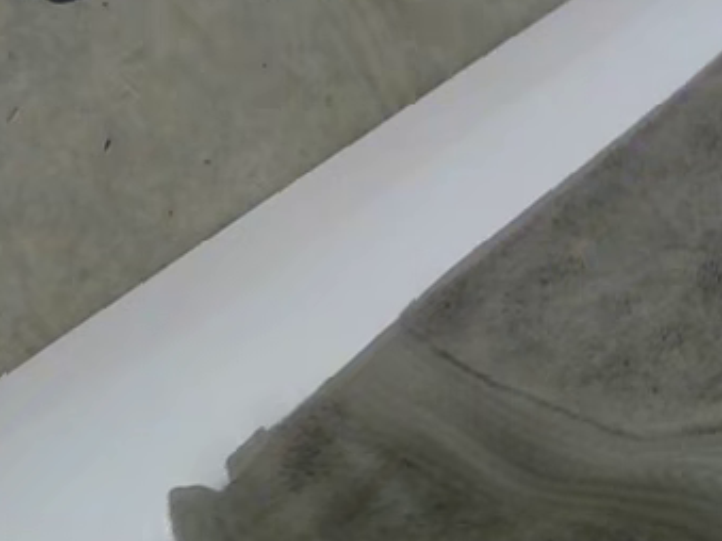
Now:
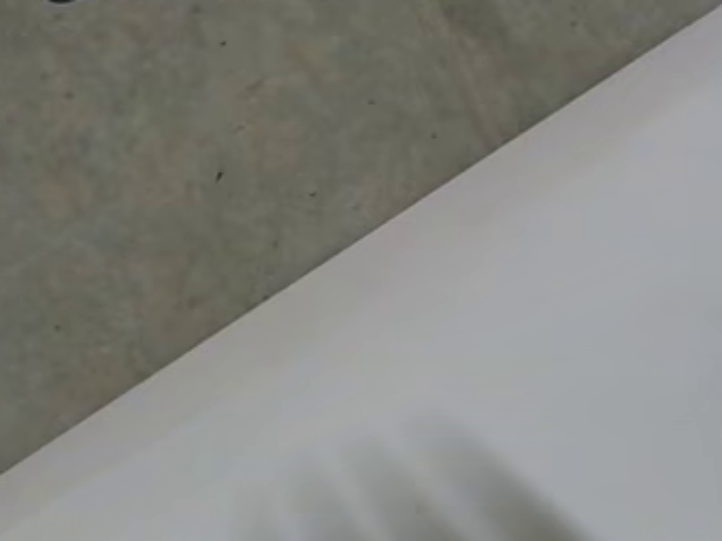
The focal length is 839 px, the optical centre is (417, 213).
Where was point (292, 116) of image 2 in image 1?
[183, 81]
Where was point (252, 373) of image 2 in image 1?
[141, 345]
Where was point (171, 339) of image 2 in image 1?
[62, 312]
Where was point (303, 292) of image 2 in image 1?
[197, 261]
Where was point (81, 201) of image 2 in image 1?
out of view
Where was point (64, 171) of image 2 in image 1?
out of view
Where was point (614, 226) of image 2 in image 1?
[497, 191]
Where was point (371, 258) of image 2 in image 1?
[266, 226]
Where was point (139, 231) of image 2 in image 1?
[23, 202]
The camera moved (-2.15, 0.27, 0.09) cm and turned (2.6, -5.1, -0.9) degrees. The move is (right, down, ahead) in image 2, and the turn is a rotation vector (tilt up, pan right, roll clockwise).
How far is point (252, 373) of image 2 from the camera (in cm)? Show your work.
Match in image 1: (141, 345)
Lens distortion: small
With the camera's turn undone = (141, 345) rotated by (-2.6, 5.1, 0.9) degrees = (218, 377)
Shift in x = 218 - 252 = -34 px
Pixels from centre = 218 - 417 = -199 px
Depth = (focal length * move right - pixels from centre * move ahead) / shift = (839 * (-2.15) - (-199) * 0.09) / (-34) = (-1803.85 - (-17.91)) / (-34) = -1785.94 / (-34) = 52.5 cm
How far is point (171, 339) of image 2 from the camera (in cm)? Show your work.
Match in image 1: (62, 312)
Lens distortion: small
With the camera's turn undone = (62, 312) rotated by (-2.6, 5.1, 0.9) degrees = (143, 342)
Shift in x = 143 - 171 = -28 px
Pixels from centre = 143 - 417 = -274 px
Depth = (focal length * move right - pixels from centre * move ahead) / shift = (839 * (-2.15) - (-274) * 0.09) / (-28) = (-1803.85 - (-24.66)) / (-28) = -1779.19 / (-28) = 63.5 cm
